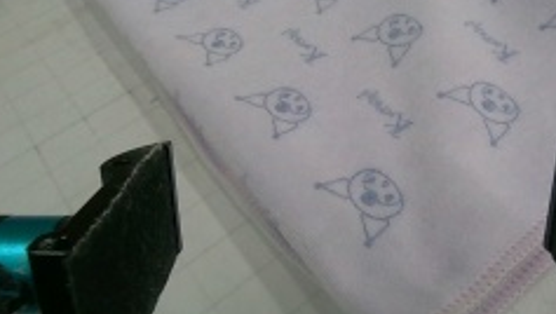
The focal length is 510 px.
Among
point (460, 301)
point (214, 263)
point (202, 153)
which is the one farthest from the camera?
point (202, 153)

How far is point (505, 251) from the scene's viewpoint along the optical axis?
0.148m

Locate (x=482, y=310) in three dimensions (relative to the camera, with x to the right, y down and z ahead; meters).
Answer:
(0.062, 0.047, 0.152)

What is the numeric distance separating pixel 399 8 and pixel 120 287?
0.186 meters

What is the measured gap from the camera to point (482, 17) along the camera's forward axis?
214mm

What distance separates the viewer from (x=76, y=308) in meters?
0.067

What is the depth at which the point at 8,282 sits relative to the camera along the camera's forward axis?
0.073m

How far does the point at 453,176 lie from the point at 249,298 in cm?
7.9

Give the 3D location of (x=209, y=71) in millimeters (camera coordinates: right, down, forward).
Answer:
(-28, -36, 216)

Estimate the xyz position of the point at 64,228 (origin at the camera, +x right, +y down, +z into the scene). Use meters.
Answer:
(-0.029, 0.010, 0.072)

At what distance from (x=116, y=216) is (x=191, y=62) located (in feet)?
0.502

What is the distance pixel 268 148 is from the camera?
185 millimetres

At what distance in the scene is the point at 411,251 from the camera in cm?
15.3

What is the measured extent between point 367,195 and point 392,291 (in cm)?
3.6

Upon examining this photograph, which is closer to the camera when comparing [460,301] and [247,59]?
[460,301]

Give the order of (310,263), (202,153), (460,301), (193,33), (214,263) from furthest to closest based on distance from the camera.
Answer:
(193,33) > (202,153) > (214,263) > (310,263) > (460,301)

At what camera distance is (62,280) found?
0.216 feet

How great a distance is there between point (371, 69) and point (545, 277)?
10.1 cm

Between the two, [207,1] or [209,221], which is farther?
[207,1]

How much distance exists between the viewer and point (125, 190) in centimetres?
8.2

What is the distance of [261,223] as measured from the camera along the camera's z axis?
184 mm

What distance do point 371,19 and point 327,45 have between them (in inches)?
0.95

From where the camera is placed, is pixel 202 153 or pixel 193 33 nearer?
pixel 202 153
